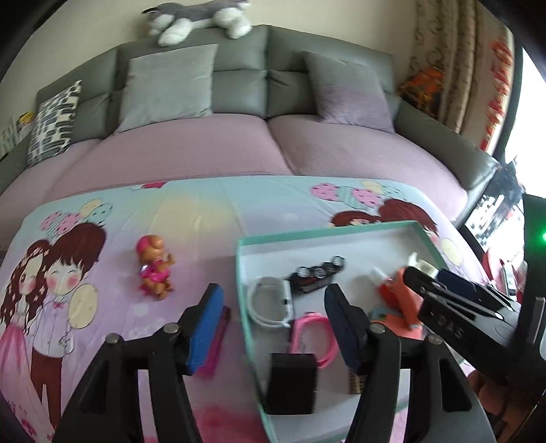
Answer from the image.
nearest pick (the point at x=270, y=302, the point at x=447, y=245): the point at x=270, y=302
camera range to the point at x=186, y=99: 25 inches
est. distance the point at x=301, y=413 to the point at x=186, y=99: 35 inches
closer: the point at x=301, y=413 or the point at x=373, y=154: the point at x=301, y=413
